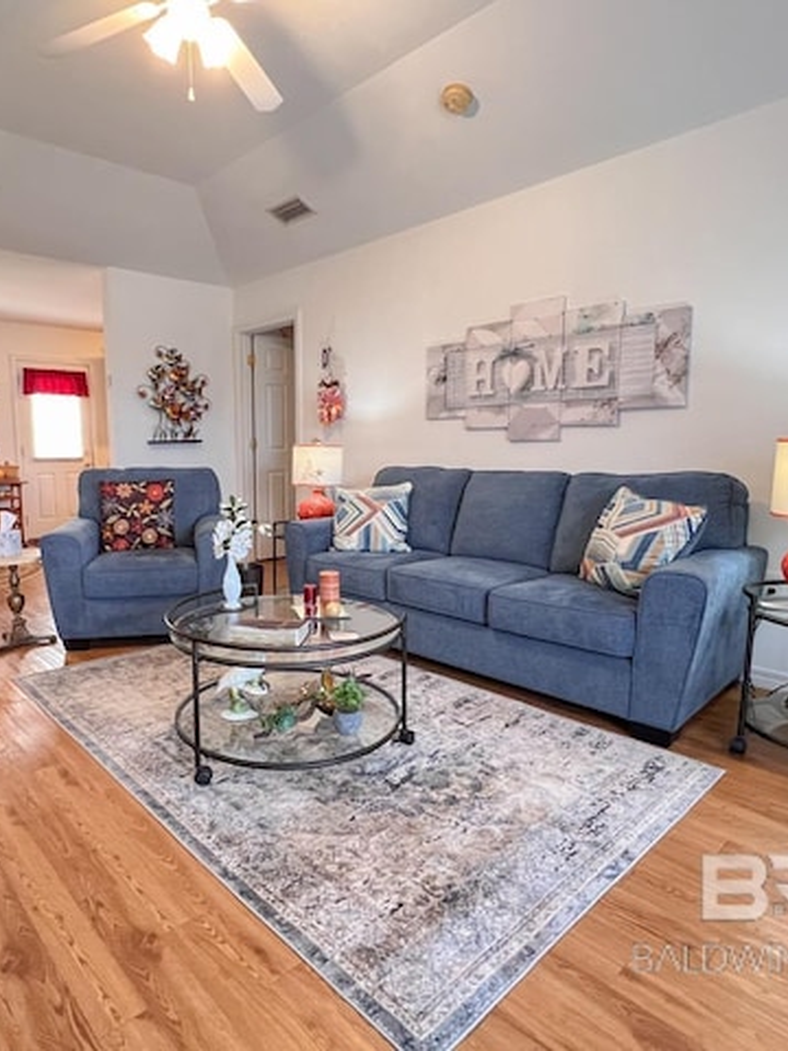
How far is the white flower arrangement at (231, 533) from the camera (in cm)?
246.7
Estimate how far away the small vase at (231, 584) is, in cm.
252.0
